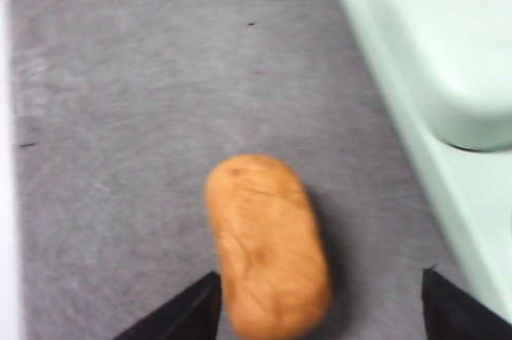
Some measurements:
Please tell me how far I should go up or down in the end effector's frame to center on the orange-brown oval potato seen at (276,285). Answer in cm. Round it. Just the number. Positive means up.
-4
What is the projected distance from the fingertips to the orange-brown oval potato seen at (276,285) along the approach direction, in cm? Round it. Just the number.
6
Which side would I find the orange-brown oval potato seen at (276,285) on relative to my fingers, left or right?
left
